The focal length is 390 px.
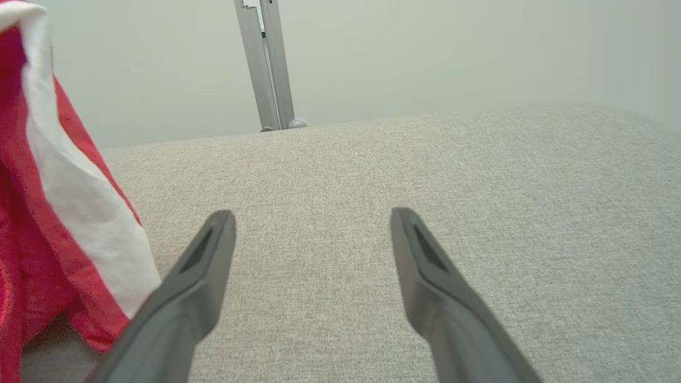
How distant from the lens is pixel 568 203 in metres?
0.30

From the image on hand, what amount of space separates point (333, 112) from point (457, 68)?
24.0 centimetres

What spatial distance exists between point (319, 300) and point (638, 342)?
164 mm

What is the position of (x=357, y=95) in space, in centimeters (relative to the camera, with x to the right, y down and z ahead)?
(3.2, -18.5, 75.9)

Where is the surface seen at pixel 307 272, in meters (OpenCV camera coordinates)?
(-0.021, 0.052, 0.251)

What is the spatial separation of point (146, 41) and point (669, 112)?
100.2 cm

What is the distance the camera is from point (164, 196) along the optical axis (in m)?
0.34

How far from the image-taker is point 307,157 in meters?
0.38

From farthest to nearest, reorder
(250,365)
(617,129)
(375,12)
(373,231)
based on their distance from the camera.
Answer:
(375,12) > (617,129) > (373,231) > (250,365)

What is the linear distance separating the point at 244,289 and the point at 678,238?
0.918 feet

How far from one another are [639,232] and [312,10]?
1.905 ft

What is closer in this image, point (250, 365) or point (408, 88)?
point (250, 365)

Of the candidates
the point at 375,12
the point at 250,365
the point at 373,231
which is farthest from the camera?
the point at 375,12

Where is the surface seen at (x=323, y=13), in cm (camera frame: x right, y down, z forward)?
(-3.0, -31.1, 67.7)

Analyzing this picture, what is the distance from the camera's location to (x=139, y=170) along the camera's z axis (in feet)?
1.27

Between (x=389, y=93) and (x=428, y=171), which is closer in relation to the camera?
(x=428, y=171)

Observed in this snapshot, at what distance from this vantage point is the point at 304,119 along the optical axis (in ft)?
2.56

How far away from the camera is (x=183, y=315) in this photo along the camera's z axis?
0.258 ft

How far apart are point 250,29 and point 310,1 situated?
0.11 metres

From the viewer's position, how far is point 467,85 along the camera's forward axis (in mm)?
754

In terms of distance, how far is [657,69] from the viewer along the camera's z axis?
2.474 ft

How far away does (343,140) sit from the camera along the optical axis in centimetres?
40.7

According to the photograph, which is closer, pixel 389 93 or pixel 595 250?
pixel 595 250
